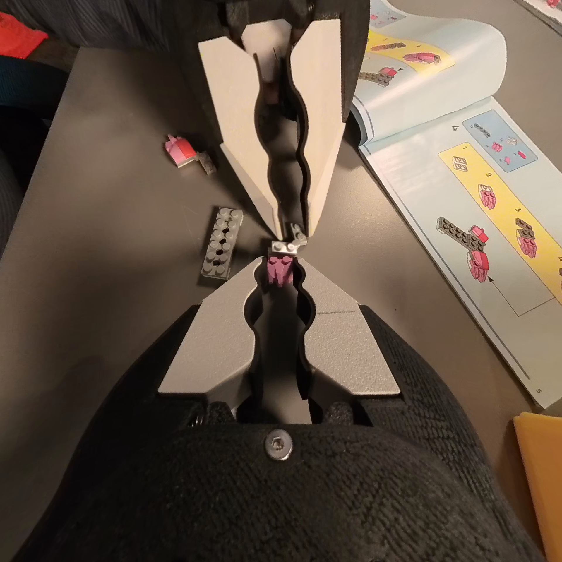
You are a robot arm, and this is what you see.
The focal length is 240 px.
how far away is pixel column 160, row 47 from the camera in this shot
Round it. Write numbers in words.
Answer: Twenty-two centimetres.
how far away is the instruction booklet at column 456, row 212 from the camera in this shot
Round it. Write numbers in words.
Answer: Seventeen centimetres.
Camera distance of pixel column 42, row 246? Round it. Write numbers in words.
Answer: Sixteen centimetres.
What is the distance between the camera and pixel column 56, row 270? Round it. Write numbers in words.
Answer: Fifteen centimetres.
